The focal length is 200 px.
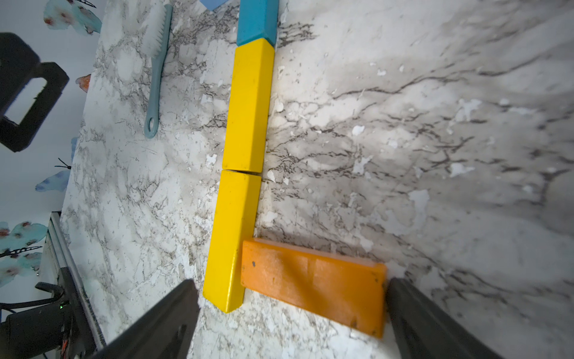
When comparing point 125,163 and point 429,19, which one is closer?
point 429,19

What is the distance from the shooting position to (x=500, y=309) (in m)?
0.080

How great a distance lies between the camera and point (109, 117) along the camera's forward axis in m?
0.346

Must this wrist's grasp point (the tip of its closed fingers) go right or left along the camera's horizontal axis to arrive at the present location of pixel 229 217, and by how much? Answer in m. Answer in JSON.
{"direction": "left", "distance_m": 0.044}

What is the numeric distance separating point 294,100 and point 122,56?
1.232ft

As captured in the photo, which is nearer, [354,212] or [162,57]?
[354,212]

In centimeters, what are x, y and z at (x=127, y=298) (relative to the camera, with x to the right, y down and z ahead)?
(-20.1, 14.1, 25.1)

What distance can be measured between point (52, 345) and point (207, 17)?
1.557ft

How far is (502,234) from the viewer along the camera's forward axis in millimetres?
82

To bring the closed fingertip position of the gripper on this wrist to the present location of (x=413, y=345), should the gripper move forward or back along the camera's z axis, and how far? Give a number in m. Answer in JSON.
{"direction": "back", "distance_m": 0.017}

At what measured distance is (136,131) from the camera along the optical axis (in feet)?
0.923

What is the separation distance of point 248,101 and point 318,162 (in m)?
0.067

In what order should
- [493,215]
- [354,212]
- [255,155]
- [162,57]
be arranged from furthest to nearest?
[162,57] → [255,155] → [354,212] → [493,215]

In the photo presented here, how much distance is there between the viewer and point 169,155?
0.747 feet

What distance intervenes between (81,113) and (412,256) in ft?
2.341

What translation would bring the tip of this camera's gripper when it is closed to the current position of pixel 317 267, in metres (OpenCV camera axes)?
(0.015, -0.006, 0.012)

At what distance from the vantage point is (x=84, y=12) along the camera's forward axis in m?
0.449

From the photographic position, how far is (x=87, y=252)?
1.128 feet

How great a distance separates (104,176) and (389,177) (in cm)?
42.5

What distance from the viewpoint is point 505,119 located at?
0.276 feet

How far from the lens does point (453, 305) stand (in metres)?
0.088

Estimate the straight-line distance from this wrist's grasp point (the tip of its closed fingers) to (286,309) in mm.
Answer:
46

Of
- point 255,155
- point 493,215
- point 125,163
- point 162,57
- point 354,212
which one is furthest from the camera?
point 125,163

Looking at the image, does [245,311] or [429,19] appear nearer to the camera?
[429,19]

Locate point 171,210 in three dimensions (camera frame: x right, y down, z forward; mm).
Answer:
(-125, 32, 215)

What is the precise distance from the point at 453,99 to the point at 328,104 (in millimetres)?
63

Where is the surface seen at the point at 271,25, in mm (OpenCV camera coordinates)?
(-13, -107, 151)
